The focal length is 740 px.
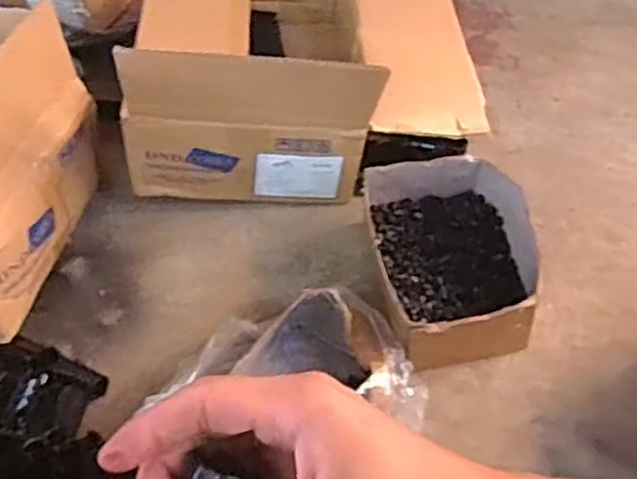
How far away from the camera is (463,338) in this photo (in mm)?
729

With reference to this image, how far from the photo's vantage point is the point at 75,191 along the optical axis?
872 mm

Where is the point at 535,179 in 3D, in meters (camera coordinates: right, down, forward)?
(0.279, -0.081, 0.956)

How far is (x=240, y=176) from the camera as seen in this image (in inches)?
34.67

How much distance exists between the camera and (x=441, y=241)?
86.7cm

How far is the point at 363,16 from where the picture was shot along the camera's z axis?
0.953 m

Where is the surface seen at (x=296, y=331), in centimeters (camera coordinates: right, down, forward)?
(-2.4, 9.4, 81.6)

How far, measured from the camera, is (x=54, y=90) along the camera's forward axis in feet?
2.666

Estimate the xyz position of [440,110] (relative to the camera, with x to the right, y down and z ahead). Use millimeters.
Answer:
(146, -156, 872)

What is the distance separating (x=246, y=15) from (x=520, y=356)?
542 millimetres

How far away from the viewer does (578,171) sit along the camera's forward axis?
0.960m

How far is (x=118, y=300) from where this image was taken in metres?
0.877

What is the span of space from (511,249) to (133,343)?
0.434 meters

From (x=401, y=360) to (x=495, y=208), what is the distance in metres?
0.232

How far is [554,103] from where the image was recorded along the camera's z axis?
1.028 metres

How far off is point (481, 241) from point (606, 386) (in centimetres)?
19.5

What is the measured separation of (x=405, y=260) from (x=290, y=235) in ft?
0.479
